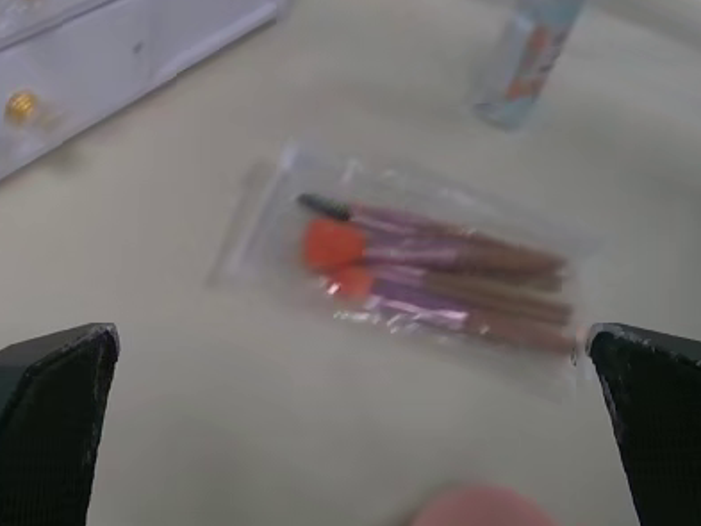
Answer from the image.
### How far off is the point at <546, 8> from whoever took this picture (millimeters)? Just the number.
341

### If I'm looking through this camera, how far away is the point at <689, 469> (millimeters)? Just the number.
79

### Work out whether the point at <156, 66> or the point at <675, 375> is the more distant one.
point at <156, 66>

### Measure how far the point at <66, 36> and the point at <65, 131> are from each other. In millimeters, please. Just the number.
42

